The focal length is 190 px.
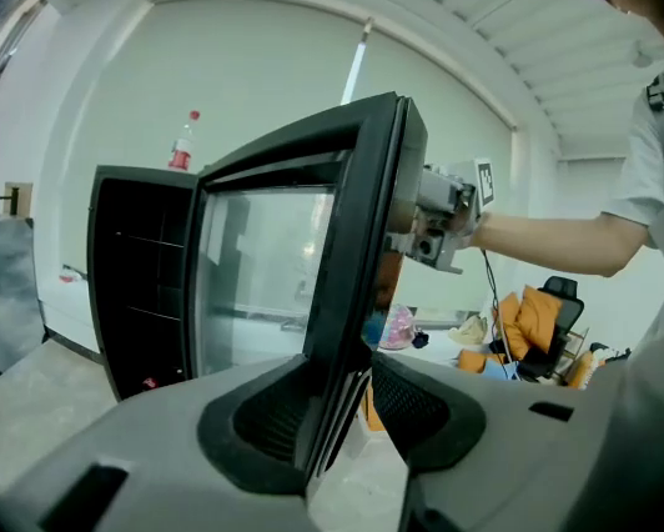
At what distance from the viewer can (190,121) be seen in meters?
0.42

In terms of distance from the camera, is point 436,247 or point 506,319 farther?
point 506,319

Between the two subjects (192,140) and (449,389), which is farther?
(192,140)

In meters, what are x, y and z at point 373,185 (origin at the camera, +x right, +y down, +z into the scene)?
(0.021, -0.040, 0.087)

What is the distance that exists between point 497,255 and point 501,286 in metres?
0.30

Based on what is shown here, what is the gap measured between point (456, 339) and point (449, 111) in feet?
6.01

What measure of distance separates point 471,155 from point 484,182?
155.4cm

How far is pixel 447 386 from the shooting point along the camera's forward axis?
2.52 inches

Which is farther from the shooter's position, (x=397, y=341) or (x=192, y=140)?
(x=397, y=341)

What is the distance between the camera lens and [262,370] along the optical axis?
3.44 inches

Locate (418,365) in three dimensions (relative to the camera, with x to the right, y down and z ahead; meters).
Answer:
(0.047, 0.054, 0.091)

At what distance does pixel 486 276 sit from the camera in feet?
4.87

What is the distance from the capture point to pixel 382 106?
84 millimetres

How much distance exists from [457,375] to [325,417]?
82mm

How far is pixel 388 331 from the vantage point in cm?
105.1

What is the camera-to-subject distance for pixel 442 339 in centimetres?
138.6

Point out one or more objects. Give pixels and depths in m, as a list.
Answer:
- open black fridge door (358,227): 0.093 m

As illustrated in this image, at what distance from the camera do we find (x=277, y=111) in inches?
32.62
